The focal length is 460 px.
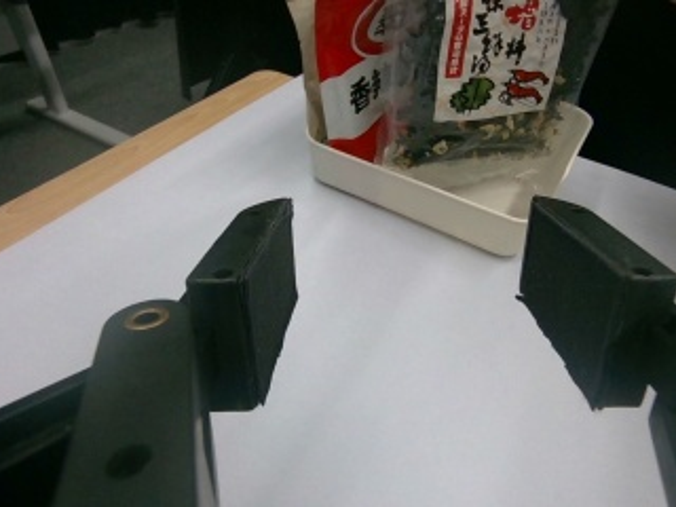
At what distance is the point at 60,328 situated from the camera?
32.3 cm

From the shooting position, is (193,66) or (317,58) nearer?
(317,58)

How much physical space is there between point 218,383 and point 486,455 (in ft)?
0.784

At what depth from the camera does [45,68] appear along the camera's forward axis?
1.602 metres

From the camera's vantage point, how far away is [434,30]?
0.324m

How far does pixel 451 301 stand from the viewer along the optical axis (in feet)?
1.164

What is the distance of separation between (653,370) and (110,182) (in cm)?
46.6

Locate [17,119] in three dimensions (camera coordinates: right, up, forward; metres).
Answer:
(-1.130, 0.477, 1.730)

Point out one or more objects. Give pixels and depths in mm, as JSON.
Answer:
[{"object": "tray", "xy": [461, 208], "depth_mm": 369}]

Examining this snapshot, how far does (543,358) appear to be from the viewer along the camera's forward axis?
321mm

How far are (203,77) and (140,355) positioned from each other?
5.397 feet

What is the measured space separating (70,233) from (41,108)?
1658 millimetres

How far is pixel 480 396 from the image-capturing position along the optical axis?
29.7cm

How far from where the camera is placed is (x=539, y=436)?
27.9cm

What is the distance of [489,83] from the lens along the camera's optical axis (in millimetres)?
356

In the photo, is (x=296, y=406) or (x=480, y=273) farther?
(x=480, y=273)

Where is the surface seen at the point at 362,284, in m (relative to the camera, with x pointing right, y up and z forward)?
(0.020, -0.024, 0.364)

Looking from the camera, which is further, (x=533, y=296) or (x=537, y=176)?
(x=537, y=176)
